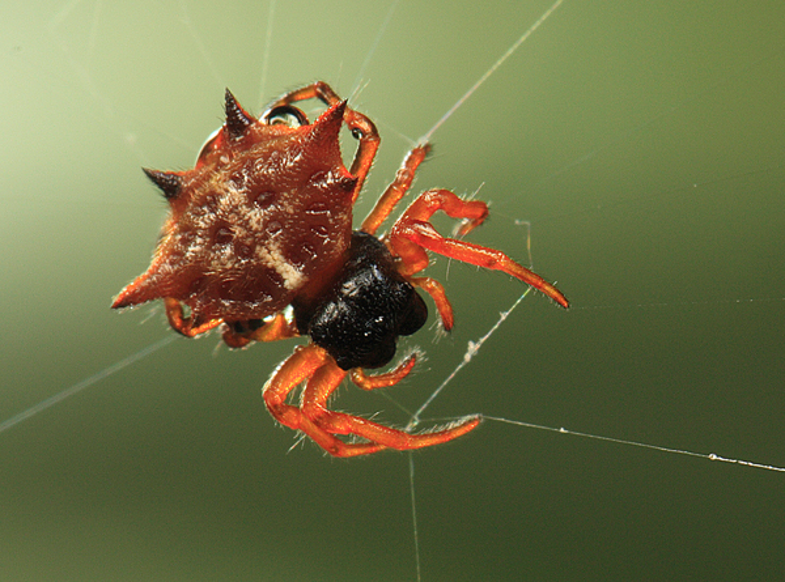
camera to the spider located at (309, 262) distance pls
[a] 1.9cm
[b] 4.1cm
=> a
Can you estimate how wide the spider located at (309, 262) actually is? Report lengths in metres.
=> 0.008m.
